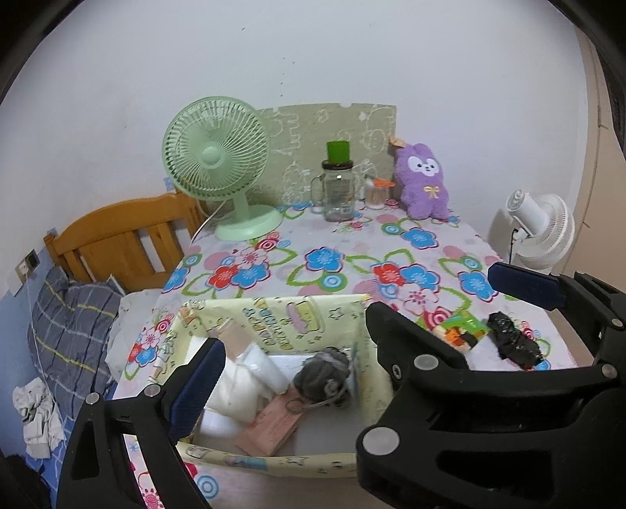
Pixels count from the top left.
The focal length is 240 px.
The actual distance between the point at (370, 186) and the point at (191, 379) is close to sixty centimetres.
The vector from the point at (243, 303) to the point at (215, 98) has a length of thirty-six centimetres.
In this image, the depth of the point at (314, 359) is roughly twenty-three centimetres.
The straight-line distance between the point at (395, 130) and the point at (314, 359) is sixty-two centimetres.
